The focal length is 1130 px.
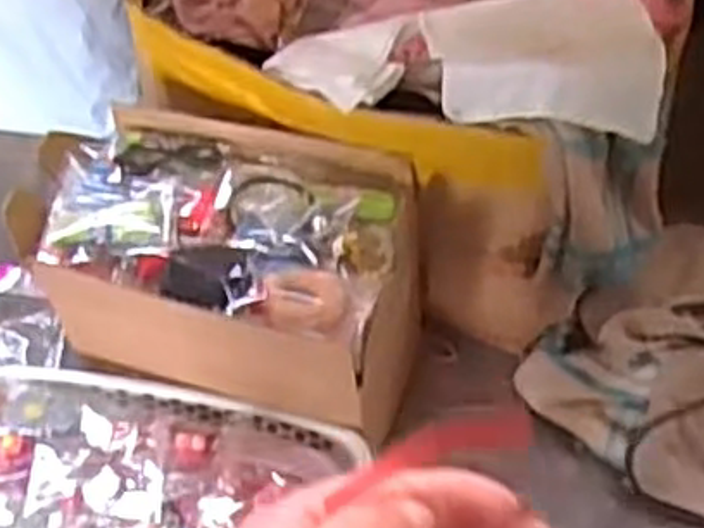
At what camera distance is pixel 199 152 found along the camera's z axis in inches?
30.82

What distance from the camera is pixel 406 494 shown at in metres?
0.306

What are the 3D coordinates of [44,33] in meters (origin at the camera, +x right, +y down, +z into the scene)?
(-0.271, -0.204, 0.968)

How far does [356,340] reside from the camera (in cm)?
69.1

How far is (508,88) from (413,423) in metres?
0.327

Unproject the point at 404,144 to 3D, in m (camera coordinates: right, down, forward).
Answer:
(0.034, -0.078, 0.739)

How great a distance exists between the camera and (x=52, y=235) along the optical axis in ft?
2.448

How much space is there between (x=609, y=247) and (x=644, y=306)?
0.089 metres

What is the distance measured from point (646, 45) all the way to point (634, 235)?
136 millimetres

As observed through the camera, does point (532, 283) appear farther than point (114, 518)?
Yes

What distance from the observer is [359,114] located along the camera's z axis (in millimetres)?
725

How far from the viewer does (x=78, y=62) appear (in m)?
0.986

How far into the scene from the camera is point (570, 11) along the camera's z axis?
0.762m

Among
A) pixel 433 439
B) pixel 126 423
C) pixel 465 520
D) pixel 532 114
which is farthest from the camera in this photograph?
pixel 433 439

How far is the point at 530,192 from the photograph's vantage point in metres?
0.747

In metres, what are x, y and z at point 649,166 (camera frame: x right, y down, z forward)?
(0.198, -0.066, 0.777)

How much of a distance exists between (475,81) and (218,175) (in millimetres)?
187

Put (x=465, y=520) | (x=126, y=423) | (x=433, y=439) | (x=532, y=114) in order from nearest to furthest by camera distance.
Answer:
(x=465, y=520) < (x=532, y=114) < (x=126, y=423) < (x=433, y=439)

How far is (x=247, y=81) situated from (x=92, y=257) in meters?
0.161

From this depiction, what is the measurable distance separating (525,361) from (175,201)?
0.308 metres

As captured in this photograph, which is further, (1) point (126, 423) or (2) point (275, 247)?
(1) point (126, 423)

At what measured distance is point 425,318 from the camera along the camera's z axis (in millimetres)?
911

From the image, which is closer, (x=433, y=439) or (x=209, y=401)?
(x=209, y=401)
